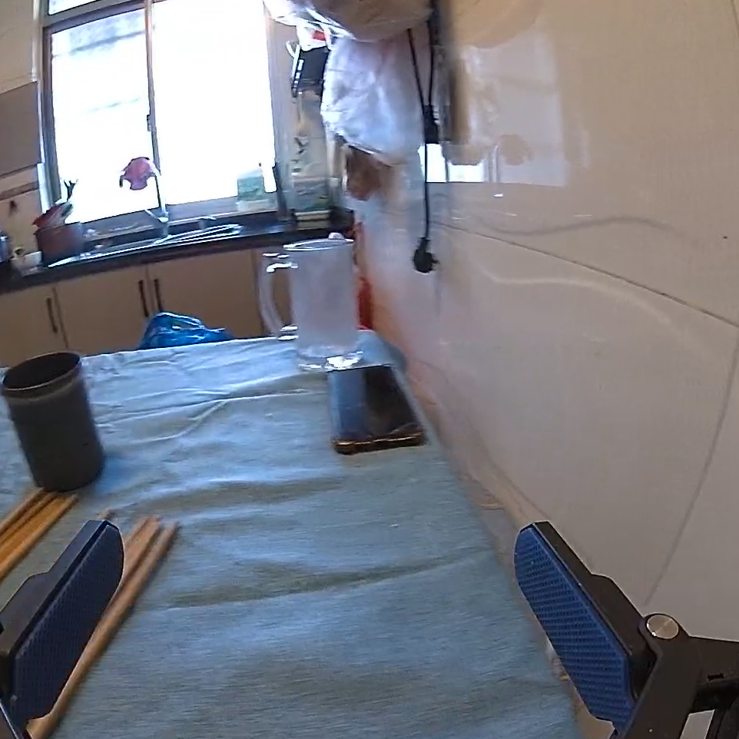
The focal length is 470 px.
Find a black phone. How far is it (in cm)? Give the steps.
Pixel: (372, 412)
Edges: (331, 413), (410, 403)
Apparent size = √((410 - 331)² + (413 - 403)²) = 80 px
Actual size ≈ 7.6 cm
Depth = focal length · actual size / apparent size = 470 · 7.6 / 80 = 44.6 cm
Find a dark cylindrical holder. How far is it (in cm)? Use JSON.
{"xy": [44, 392], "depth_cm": 32.0}
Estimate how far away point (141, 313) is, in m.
1.54
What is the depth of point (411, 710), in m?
0.18
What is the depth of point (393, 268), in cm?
102.2
